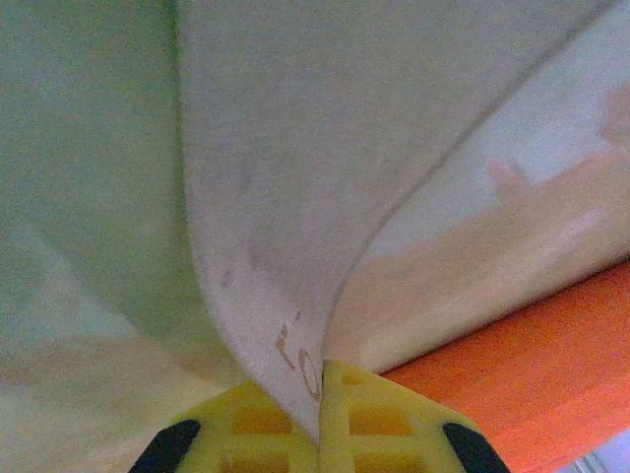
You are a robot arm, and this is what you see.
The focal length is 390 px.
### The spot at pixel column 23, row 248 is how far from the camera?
32 millimetres

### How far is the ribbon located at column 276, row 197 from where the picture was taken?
50 millimetres

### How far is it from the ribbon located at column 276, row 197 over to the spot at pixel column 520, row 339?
153 millimetres

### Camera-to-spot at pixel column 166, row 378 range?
67 millimetres

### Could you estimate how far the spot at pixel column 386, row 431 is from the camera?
72 millimetres

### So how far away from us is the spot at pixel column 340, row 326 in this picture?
97 millimetres

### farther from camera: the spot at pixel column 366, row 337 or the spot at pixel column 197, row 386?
the spot at pixel column 366, row 337

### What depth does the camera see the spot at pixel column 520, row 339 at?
163 millimetres

